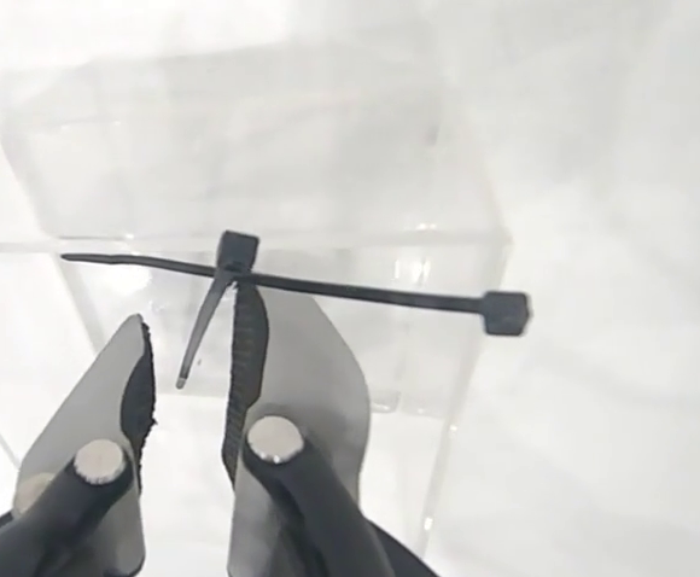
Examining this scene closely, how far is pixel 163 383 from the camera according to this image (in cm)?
15.1

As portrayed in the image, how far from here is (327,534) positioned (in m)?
0.07

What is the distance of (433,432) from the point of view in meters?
0.16

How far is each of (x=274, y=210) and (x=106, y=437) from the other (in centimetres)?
5.8

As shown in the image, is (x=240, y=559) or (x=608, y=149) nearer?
(x=240, y=559)

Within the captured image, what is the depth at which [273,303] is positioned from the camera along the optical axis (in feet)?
0.36

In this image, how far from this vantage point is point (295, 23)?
0.09 metres

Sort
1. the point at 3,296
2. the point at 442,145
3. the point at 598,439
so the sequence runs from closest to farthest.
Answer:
the point at 442,145 < the point at 3,296 < the point at 598,439

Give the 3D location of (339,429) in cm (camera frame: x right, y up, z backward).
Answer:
(-0.2, -2.4, -9.5)

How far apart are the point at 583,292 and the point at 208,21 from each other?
9.2cm

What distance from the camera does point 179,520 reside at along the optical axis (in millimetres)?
212

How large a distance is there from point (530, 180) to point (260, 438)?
68mm

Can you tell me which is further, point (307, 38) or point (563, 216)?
point (563, 216)

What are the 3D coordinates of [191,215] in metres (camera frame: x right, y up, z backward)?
(-0.034, 0.016, -0.114)

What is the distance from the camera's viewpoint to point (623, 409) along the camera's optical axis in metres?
0.15

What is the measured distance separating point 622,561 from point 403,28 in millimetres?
189

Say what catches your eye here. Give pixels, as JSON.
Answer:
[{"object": "short zip tie", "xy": [238, 252]}, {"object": "long zip tie", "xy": [357, 290]}]

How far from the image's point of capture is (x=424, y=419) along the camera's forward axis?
0.525 ft
